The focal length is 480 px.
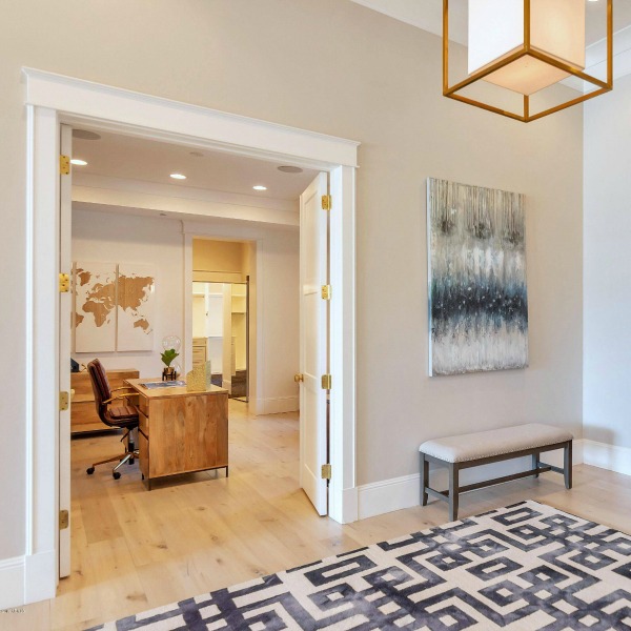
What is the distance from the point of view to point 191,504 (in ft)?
11.8

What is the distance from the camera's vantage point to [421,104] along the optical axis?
355 cm

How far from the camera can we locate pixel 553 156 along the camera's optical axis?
4.35 metres

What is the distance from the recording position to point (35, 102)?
7.50 feet

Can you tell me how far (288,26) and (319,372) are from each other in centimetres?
224

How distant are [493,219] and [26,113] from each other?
321 cm

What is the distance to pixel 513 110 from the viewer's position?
13.6 feet

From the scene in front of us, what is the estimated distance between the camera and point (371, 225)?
333 cm

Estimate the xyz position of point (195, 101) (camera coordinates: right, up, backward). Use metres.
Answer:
(-0.68, 1.21, -2.73)

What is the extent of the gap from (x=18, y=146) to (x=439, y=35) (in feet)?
9.74

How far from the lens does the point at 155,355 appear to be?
649 centimetres

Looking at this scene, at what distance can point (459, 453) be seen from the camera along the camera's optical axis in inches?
127

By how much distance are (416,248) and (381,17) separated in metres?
1.63

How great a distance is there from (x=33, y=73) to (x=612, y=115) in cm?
453

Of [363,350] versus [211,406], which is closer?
[363,350]

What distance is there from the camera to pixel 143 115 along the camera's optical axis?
2.55 metres

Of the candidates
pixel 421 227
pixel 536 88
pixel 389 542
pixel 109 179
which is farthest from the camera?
pixel 109 179

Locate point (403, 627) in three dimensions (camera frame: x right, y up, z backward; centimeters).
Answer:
(38, -135, -209)

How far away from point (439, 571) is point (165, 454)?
7.70 ft

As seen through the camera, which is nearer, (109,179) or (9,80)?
(9,80)

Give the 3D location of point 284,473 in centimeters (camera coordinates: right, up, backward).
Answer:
(-28, -141, -431)

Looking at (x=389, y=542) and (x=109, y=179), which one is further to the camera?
(x=109, y=179)

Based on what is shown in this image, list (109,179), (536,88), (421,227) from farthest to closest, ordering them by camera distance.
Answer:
(109,179) → (421,227) → (536,88)
